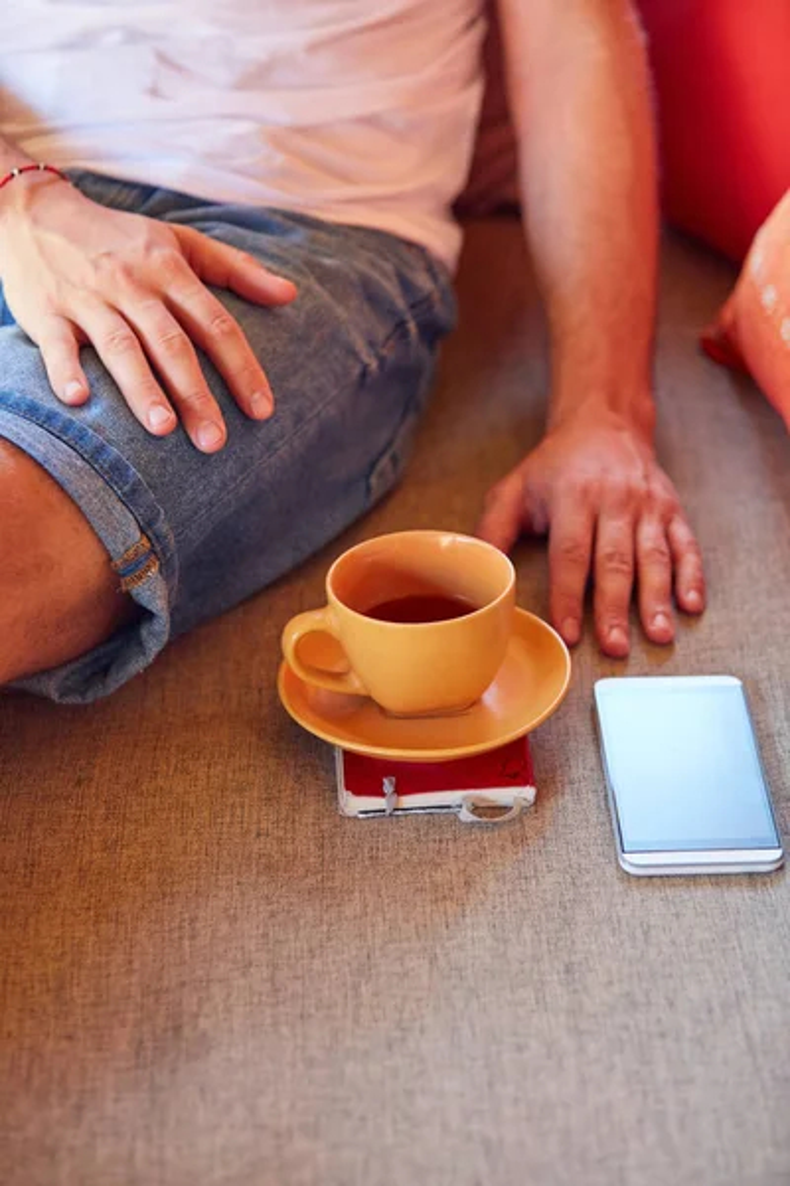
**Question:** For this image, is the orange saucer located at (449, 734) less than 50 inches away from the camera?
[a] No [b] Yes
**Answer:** b

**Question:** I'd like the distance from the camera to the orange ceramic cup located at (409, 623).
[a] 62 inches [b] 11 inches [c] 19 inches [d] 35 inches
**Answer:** d

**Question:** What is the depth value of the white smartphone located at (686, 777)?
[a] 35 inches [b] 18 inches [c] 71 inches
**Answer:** a

